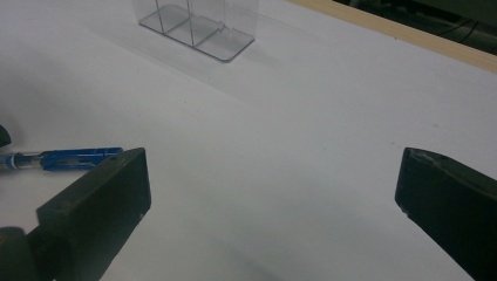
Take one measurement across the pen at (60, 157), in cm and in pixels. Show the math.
Actual size: about 1.3 cm
Edge pixels: (60, 150), (62, 169)
Size in pixels = sqrt((62 - 60)^2 + (169 - 150)^2) = 19 px
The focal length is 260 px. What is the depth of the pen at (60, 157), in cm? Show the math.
Depth = focal length * actual size / size in pixels = 260 * 1.3 / 19 = 17.8 cm
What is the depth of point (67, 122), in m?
0.198
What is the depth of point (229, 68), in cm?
25.2
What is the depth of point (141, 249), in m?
0.147
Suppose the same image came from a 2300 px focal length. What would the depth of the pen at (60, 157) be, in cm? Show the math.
Depth = focal length * actual size / size in pixels = 2300 * 1.3 / 19 = 157.4 cm
